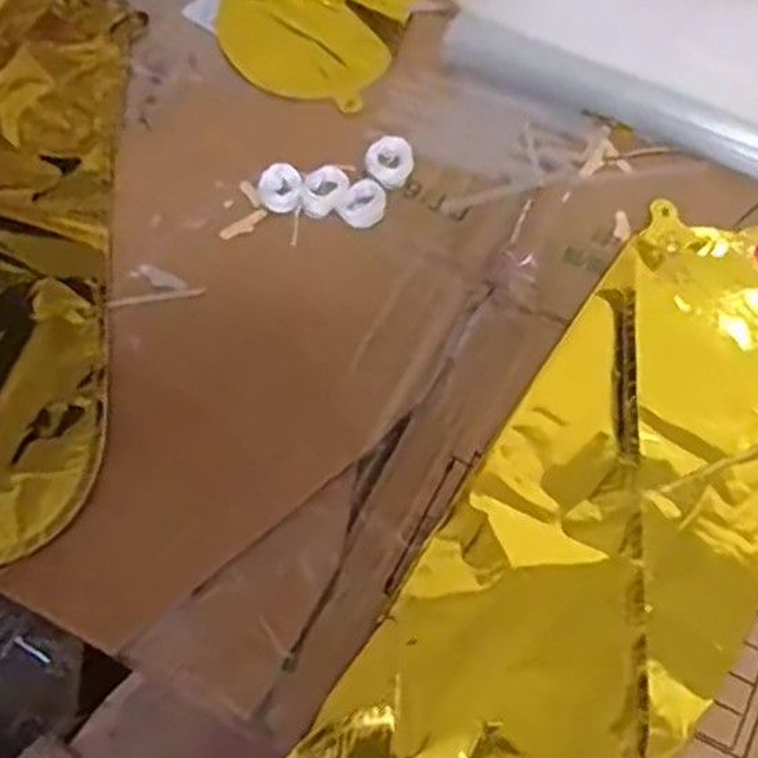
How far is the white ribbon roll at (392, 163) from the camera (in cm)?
48.1
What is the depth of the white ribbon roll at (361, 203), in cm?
46.8
